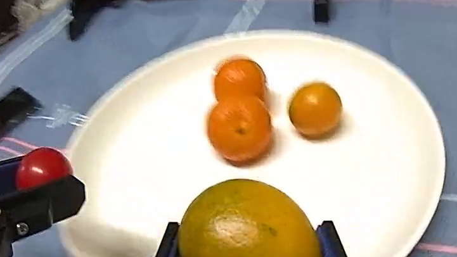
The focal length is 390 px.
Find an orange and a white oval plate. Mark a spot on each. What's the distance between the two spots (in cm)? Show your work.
Orange: pixel (239, 128), depth ≈ 24.7 cm
White oval plate: pixel (144, 156), depth ≈ 28.9 cm
Difference in the image plane ≈ 7.7 cm
Depth difference = 28.9 - 24.7 = 4.2 cm
Straight-line distance = √(difference in the image plane² + depth difference²) = √(7.7² + 4.2²) = 8.8 cm
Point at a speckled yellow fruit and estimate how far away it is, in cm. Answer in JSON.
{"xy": [250, 250], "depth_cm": 9.5}
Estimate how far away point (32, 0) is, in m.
1.24
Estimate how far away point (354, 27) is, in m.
0.39
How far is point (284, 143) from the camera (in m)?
0.28
